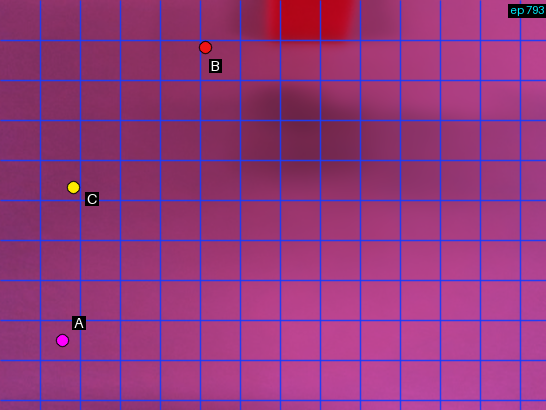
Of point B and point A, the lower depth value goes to point A.
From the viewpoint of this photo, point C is 18 cm away.
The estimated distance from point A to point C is 5 cm.
